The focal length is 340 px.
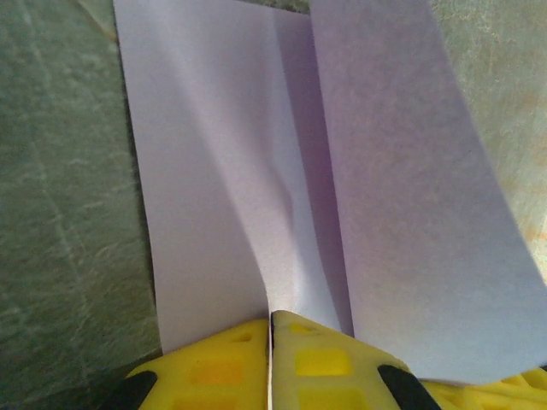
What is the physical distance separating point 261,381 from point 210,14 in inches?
2.69

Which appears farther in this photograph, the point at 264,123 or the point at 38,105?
the point at 264,123

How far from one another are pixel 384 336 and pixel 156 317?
7.8 centimetres

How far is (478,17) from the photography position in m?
0.148

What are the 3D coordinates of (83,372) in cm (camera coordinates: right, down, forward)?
(-3.4, 3.0, 6.0)

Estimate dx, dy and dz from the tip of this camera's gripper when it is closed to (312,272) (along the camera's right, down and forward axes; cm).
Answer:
(1.2, -1.4, 1.1)

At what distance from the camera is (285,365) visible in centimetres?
6.4

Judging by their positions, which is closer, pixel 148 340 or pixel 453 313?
pixel 148 340

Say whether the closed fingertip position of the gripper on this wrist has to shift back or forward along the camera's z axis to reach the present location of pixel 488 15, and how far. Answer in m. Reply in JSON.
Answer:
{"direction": "forward", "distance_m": 0.062}

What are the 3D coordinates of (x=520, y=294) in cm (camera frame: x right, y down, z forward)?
(6.9, 2.5, 9.2)

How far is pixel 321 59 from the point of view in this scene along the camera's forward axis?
8.4cm

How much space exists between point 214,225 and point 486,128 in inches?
7.50

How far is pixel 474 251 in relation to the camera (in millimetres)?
91

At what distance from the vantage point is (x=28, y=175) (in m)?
0.048

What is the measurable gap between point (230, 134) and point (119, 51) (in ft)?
0.085

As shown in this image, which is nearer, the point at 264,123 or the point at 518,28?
the point at 264,123

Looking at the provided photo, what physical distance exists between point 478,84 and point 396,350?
138 millimetres

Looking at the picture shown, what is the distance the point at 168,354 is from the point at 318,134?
0.214ft

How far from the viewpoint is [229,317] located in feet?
0.273

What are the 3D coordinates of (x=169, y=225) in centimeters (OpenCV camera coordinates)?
(-2.0, 0.4, 6.6)

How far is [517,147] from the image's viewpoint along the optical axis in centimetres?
26.1

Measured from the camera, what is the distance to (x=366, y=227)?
0.325 ft

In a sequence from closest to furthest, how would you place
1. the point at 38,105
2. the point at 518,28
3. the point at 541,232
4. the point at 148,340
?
the point at 38,105 → the point at 148,340 → the point at 518,28 → the point at 541,232

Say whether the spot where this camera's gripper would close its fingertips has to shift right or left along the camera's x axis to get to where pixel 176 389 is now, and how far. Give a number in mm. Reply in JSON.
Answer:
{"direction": "left", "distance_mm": 18}

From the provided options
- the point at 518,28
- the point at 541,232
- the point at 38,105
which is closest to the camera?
the point at 38,105

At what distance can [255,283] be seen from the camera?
0.088 metres

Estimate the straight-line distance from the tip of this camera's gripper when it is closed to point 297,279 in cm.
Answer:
1.6
